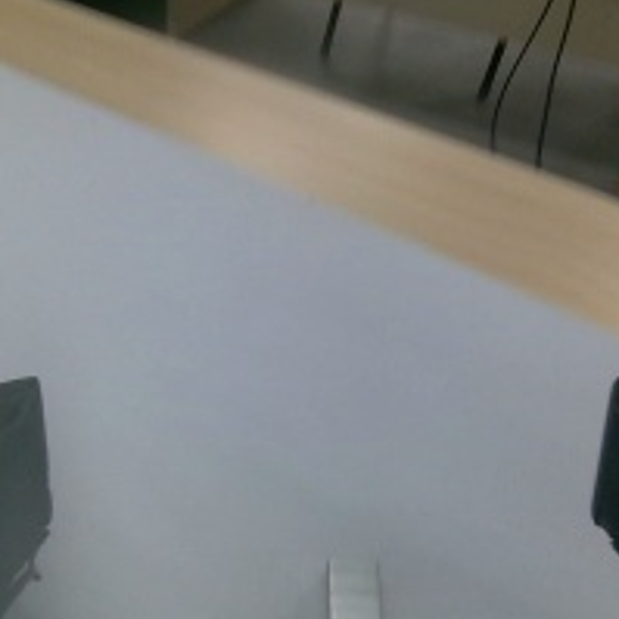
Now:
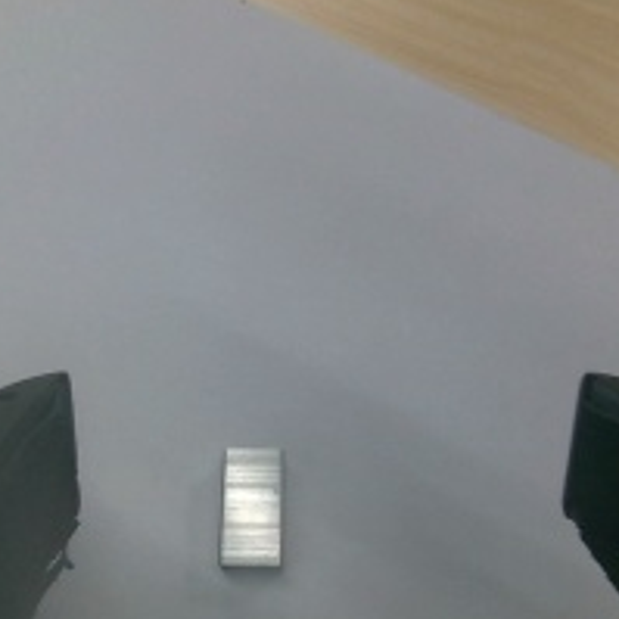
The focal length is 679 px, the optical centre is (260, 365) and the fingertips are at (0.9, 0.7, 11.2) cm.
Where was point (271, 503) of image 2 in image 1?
[371, 607]
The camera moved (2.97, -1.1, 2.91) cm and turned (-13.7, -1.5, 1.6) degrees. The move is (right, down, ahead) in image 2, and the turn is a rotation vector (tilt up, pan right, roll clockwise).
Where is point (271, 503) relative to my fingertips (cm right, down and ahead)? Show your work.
In image 1: (371, 607)
Lens distortion: small
Without the rotation = (371, 607) rotated by (13.7, 1.5, -1.6) degrees = (387, 433)
Disparity in x = 387 - 271 = 116 px
Pixels from centre = 387 - 260 = 127 px
Depth = (focal length * move right - pixels from centre * move ahead) / disparity = (679 * 2.97 - 127 * 2.91) / 116 = (2016.63 - 369.57) / 116 = 1647.06 / 116 = 14.2 cm
Right of the camera = (x - centre x) * depth / focal length = (271 - 260) * 14.2 / 679 = 0.2 cm
Down from the camera = (y - centre y) * depth / focal length = (503 - 365) * 14.2 / 679 = 2.9 cm
Offset = (right, down, depth) - fingertips = (0.2, 2.9, 14.2) - (0.9, 0.7, 11.2) = (-0.7, 2.2, 3.0) cm
Would closing now pinch that exact spot? no
